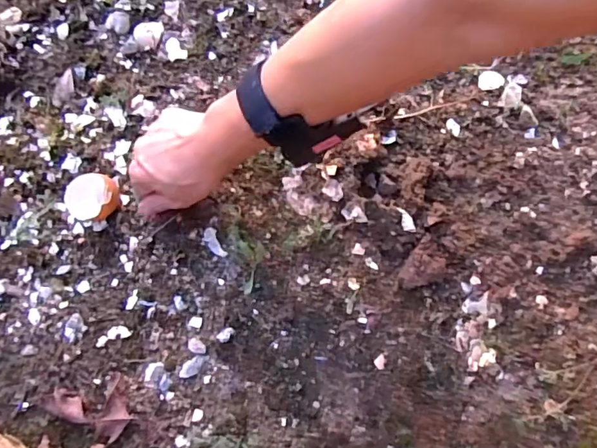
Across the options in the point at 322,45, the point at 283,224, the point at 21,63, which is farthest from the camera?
the point at 21,63

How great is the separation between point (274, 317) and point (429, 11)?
316 mm

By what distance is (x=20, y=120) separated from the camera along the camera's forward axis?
0.56 metres

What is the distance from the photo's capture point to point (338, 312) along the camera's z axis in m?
0.48

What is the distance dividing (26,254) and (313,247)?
290 mm

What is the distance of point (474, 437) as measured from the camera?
1.474 feet

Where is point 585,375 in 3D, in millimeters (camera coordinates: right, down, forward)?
(269, 142, 458)

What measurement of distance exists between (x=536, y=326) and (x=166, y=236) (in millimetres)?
373

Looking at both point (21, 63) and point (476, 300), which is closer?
point (476, 300)

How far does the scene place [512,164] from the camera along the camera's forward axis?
0.50 metres

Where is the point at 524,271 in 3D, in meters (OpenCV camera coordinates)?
(0.223, 0.046, 0.482)

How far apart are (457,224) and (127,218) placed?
333 mm

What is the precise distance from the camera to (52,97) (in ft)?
1.84

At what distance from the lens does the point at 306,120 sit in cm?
36.2

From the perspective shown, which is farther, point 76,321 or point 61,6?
point 61,6

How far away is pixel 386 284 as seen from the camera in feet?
1.60

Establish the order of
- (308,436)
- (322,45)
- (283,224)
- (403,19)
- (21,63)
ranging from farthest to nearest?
(21,63) > (283,224) > (308,436) > (322,45) > (403,19)

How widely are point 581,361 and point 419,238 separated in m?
0.19

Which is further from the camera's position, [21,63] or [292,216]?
[21,63]

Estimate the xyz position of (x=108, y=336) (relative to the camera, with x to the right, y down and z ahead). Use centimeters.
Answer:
(-18.3, 10.9, 49.2)

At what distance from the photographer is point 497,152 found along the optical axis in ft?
1.65

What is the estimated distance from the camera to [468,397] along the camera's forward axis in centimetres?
46.1

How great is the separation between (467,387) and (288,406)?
0.17 meters
